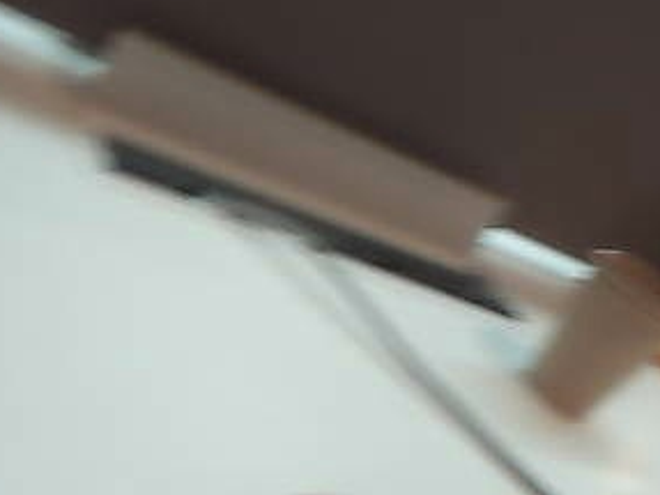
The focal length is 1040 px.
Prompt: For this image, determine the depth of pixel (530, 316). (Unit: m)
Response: 0.850

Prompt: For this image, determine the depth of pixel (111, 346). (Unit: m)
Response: 0.467

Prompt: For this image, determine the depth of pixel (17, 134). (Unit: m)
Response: 0.592

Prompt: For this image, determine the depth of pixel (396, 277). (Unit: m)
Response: 0.749

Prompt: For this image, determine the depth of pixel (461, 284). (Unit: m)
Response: 0.819

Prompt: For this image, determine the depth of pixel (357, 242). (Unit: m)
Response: 0.766

